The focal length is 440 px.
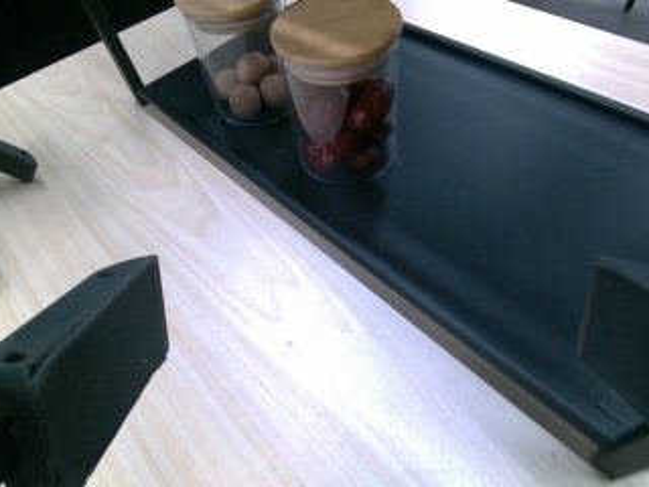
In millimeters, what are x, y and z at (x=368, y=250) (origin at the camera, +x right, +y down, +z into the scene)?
(23, 4, 234)

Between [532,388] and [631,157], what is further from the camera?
[631,157]

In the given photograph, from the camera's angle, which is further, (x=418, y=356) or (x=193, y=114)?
(x=193, y=114)

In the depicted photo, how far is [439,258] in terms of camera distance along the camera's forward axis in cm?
22.6

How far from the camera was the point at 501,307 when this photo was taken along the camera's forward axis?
20.7cm

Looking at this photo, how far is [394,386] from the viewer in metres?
0.200

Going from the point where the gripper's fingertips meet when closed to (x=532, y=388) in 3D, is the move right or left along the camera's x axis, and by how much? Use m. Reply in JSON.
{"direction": "right", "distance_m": 0.076}

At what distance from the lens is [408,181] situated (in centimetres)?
25.9

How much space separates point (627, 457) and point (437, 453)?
0.224ft

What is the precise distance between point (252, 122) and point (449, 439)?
228mm

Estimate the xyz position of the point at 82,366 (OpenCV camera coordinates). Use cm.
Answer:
(-3.6, 1.8, 6.5)

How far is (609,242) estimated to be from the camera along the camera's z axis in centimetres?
21.9

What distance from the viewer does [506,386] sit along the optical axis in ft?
0.641

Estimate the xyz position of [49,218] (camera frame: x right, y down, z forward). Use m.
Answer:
(-0.180, -0.017, 0.290)

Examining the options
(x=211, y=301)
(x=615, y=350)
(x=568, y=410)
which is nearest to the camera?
(x=615, y=350)

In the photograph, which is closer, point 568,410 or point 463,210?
point 568,410

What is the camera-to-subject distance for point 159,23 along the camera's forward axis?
1.425 feet

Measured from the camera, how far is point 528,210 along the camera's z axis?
236 mm

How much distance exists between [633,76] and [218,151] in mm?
293

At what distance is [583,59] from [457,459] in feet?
0.980

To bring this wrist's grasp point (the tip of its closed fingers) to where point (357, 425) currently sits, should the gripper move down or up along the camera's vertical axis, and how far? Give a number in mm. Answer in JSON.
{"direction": "down", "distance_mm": 73}

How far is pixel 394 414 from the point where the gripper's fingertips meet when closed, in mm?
108

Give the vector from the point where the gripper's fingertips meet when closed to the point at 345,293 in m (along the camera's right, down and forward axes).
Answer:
(0.000, 0.020, 0.120)

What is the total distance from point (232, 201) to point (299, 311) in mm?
92

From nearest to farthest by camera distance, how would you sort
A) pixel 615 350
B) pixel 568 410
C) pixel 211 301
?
pixel 615 350 < pixel 568 410 < pixel 211 301

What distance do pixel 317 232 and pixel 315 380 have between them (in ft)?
0.260

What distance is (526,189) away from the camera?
244mm
